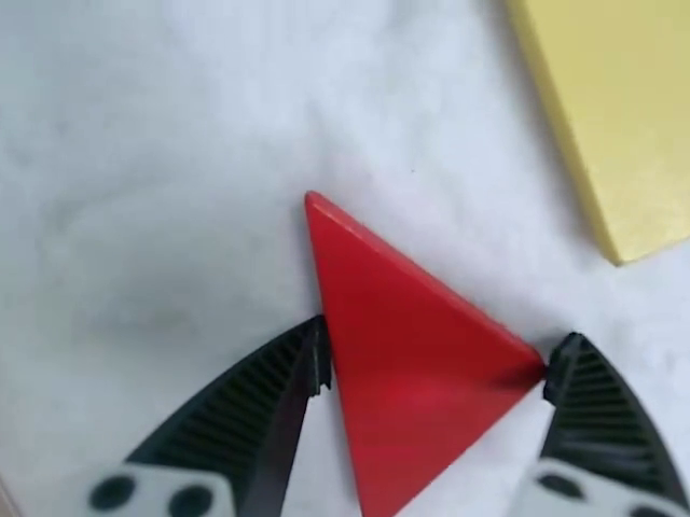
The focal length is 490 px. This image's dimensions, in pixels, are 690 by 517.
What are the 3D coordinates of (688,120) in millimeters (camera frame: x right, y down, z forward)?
(64, -24, 89)

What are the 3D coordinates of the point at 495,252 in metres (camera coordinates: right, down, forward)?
(0.034, 0.000, 0.108)

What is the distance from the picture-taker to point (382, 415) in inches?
4.71

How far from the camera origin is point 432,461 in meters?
0.124

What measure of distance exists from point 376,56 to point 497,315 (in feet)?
0.206

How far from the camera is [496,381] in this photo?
0.112 meters

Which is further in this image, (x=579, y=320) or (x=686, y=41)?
(x=579, y=320)

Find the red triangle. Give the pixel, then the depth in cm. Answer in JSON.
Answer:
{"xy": [415, 372], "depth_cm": 11.4}

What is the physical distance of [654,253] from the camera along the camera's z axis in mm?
106

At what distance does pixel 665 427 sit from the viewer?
0.122 m

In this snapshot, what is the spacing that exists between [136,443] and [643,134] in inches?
5.70

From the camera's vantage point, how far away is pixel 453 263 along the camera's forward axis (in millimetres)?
110

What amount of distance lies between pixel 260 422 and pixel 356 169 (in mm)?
54

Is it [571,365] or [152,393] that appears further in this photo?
[152,393]

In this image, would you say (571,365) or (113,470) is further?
(571,365)

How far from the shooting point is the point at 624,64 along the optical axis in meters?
0.088

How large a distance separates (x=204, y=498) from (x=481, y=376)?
6.6 centimetres

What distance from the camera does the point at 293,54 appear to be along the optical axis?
0.097 meters
